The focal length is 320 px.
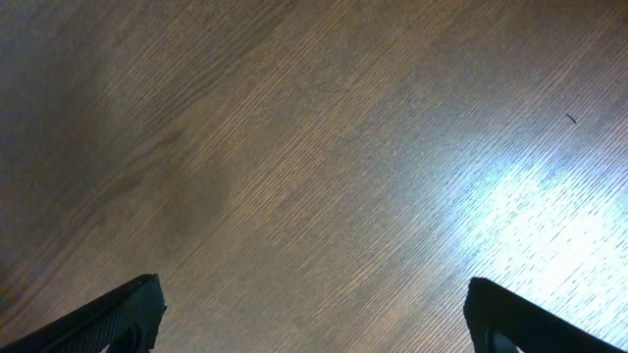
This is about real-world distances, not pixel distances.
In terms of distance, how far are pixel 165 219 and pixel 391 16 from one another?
0.246m

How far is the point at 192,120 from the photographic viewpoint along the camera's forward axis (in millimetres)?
260

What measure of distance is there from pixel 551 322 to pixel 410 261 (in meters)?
0.196

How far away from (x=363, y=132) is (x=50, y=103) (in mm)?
262

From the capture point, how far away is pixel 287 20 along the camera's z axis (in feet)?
0.835

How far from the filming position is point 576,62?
0.804 ft

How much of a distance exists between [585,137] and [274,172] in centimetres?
24.6

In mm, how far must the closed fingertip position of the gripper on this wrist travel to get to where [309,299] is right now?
177

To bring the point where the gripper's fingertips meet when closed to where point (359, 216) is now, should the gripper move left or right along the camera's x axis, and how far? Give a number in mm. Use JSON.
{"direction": "right", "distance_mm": 39}

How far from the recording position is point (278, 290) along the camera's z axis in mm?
260

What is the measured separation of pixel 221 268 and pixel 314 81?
0.170m

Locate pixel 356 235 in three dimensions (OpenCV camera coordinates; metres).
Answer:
(0.037, 0.049, 0.256)

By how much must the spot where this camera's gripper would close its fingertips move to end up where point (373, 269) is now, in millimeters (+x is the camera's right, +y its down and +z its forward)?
(50, 41, 162)

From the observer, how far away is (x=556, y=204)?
0.815 ft

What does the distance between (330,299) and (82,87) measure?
270 mm

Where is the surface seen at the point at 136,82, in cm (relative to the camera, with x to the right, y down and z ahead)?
(-14.4, -7.6, 26.1)

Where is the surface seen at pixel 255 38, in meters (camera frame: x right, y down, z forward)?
(-0.045, -0.110, 0.256)

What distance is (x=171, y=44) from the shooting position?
25.9cm

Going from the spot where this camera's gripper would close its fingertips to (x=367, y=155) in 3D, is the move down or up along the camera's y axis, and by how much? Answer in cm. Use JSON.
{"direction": "up", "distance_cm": 5.1}

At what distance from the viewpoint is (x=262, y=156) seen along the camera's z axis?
25.8 centimetres

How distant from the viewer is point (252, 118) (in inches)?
10.14

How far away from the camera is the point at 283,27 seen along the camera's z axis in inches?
10.03

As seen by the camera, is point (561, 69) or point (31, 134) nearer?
point (561, 69)
